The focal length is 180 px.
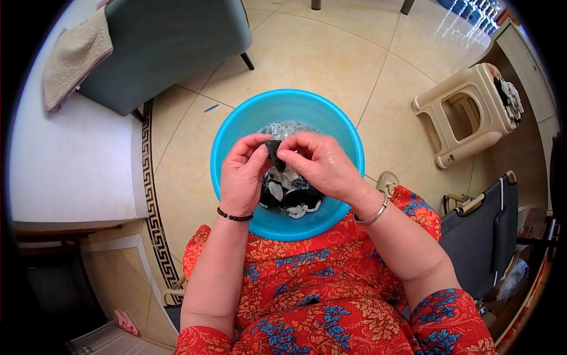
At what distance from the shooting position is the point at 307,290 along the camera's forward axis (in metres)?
0.314

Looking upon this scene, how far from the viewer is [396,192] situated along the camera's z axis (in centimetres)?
41.4

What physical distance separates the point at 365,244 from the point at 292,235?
162 millimetres

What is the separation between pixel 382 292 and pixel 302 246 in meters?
0.213

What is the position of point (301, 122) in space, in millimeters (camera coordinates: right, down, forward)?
(41, -166, 522)

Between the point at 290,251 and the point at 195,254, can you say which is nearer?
the point at 195,254

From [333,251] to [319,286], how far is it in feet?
0.320

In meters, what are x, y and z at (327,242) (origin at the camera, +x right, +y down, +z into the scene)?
(0.090, 0.143, 0.382)

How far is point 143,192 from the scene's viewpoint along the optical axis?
76.5 cm

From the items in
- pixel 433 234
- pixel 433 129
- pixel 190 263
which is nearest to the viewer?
pixel 433 234

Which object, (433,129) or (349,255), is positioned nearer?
(349,255)

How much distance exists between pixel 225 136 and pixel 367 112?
25.51 inches

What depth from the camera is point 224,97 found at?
2.657ft

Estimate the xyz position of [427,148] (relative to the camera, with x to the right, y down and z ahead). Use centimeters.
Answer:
(69.6, -14.9, 70.2)

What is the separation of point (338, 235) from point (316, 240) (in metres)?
0.051

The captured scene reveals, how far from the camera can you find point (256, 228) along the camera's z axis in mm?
413

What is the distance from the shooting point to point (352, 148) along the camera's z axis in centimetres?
41.3

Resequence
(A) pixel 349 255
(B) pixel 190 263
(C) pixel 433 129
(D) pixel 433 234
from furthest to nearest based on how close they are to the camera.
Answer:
(C) pixel 433 129, (A) pixel 349 255, (B) pixel 190 263, (D) pixel 433 234

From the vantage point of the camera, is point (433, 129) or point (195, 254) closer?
point (195, 254)

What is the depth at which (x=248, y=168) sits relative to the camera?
0.795 ft

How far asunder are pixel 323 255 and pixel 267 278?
0.143 m

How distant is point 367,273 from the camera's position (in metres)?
0.343

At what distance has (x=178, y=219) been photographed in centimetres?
77.5
